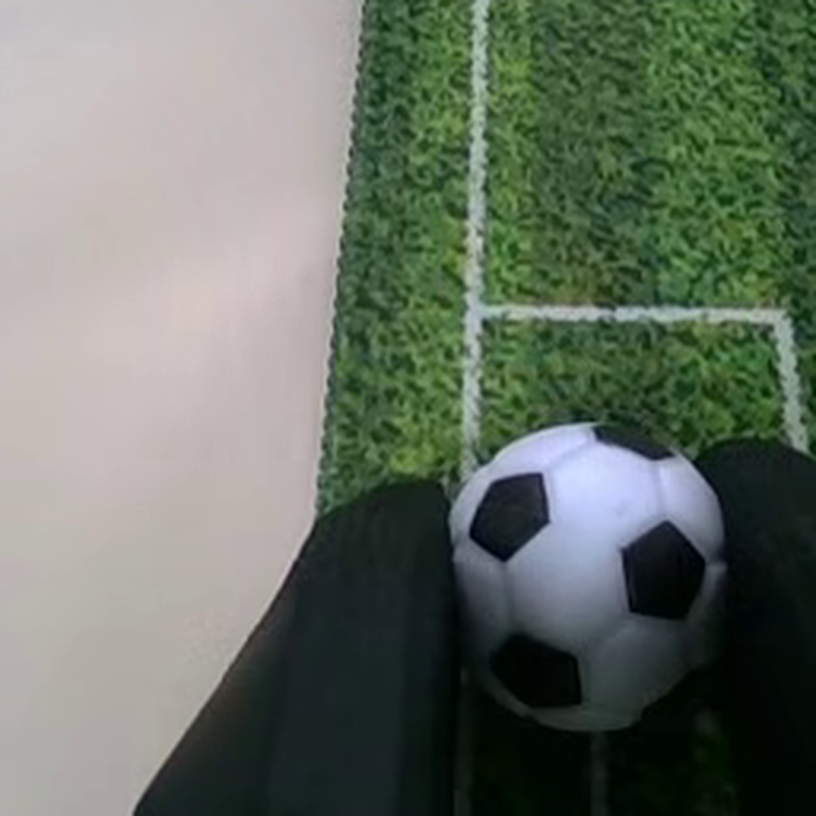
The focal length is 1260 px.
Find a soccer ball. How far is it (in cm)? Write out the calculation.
Pixel: (592, 573)
Endpoints: (577, 423), (605, 733)
Apparent size = √((605 - 577)² + (733 - 423)²) = 311 px
Actual size ≈ 2.1 cm
Distance from the camera = focal length · actual size / apparent size = 1260 · 2.1 / 311 = 8.5 cm
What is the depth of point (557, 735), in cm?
9.7
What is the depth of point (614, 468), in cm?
8.6
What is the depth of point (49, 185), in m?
0.13
